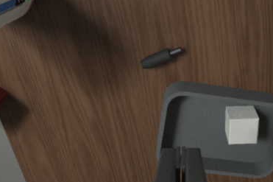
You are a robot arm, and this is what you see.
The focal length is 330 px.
(1) Forward distance along the approach axis, fingertips to the plug @ (160, 57)? Give it in cm. Leave out the unit.
Solution: 13.4
(2) What's the approach distance from the fingertips to the block @ (241, 124)? Give it in cm. Leave out the unit.
Solution: 12.0
(3) How close are the fingertips to the tray @ (209, 127), distance-wise? Give it in cm. Leave out the unit.
Solution: 16.4
(4) Homework: in the wrist camera image, how far above or below the gripper axis is the plug @ (160, 57)? Give it in cm. Leave out the unit. Count up as positive.
Solution: +0.4
(5) How far must the arm move sideways so the gripper is aligned with the block @ (241, 124)? Give it in cm. Leave out the unit. Use signs: + is right.
Solution: +5.1
